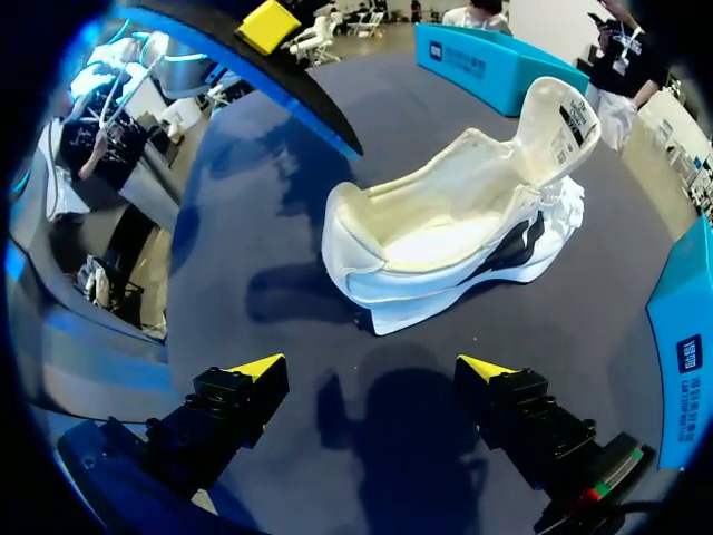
Q1. What distance is the spot at pixel (393,381) from the camera at (centimeters)? Roughly is fine.
A1. 18

Q2. depth check: the shoe located at (447,234) vs the spot at pixel (401,128), which is farther
A2. spot at pixel (401,128)

Q3. the spot at pixel (188,275) or the spot at pixel (409,389) nearer to camera
A3. spot at pixel (409,389)

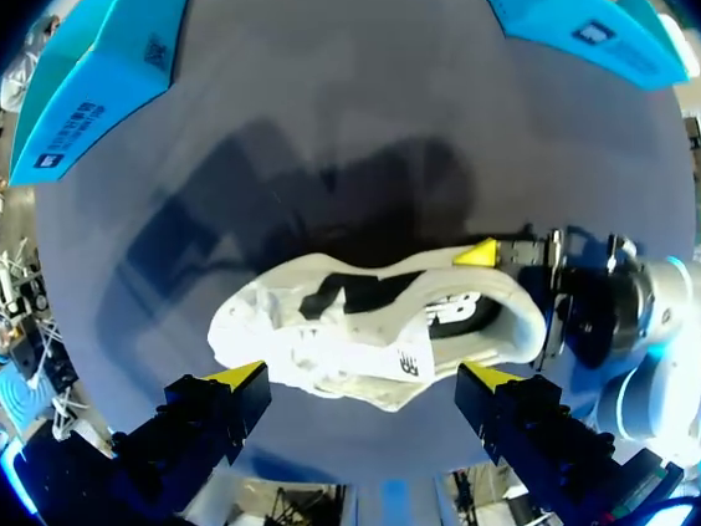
Q4. What distance is the shoe located at (379,327) from the camera at (centimeters)? Roughly is fine.
A4. 15

Q5. depth check: the spot at pixel (547,253) vs the spot at pixel (470,434), which is farther
A5. spot at pixel (470,434)

Q6. the spot at pixel (234,359) or the spot at pixel (516,286) nearer to camera
A6. spot at pixel (516,286)

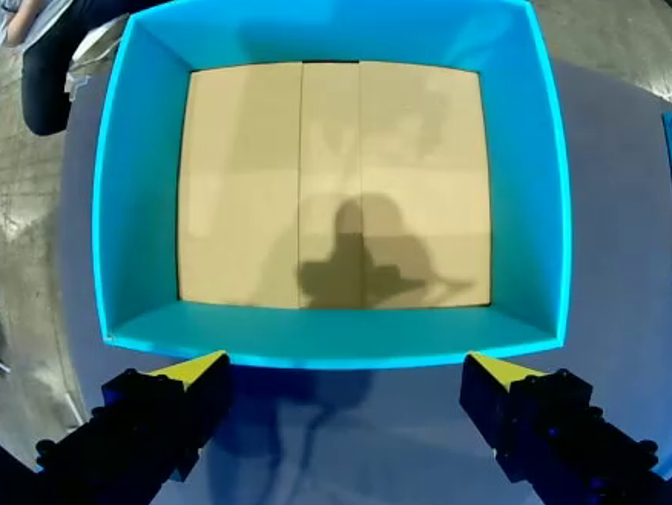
Q7. What distance is the cardboard floor located at (335,181) from the camera at (centimeters)? Roughly is fine.
A7. 34

Q8. depth check: the spot at pixel (424,485) vs the spot at pixel (523,207), which is farther
A8. spot at pixel (424,485)

Q9. the spot at pixel (141,22) or the spot at pixel (471,120) nearer to camera
A9. spot at pixel (141,22)

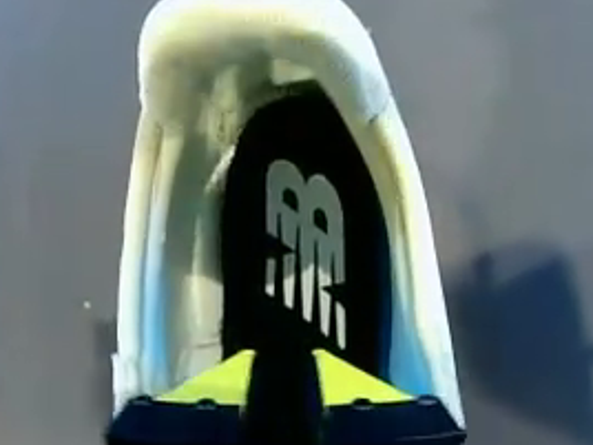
Q10. What distance is the black insole located at (295,231) from the camera at (centimeters)? Roughly is fine.
A10. 13

Q11. the spot at pixel (94,368) or the spot at pixel (363,114) nearer to camera
A11. spot at pixel (363,114)

